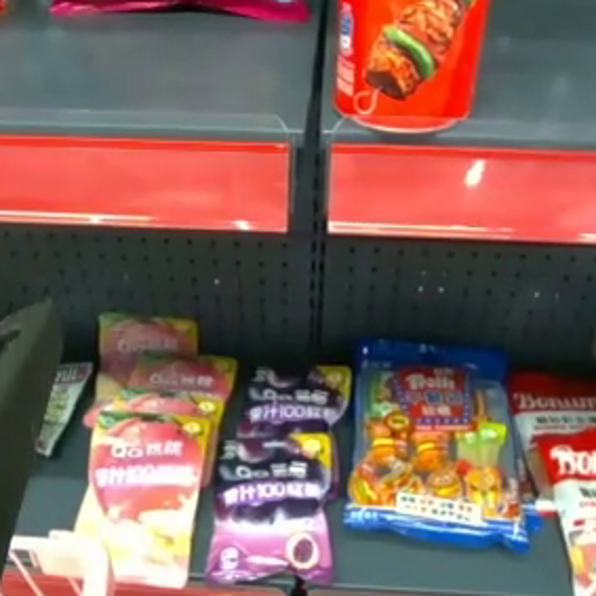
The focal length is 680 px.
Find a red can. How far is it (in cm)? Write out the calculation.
Location: (411, 9)
Opposite edges: (339, 46), (478, 51)
Apparent size = sqrt((478 - 339)^2 + (51 - 46)^2) = 139 px
Real size: about 6.0 cm
Depth = focal length * real size / apparent size = 680 * 6.0 / 139 = 29.4 cm
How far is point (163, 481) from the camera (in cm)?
62.7
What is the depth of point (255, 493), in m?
0.633
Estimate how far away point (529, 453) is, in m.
0.656
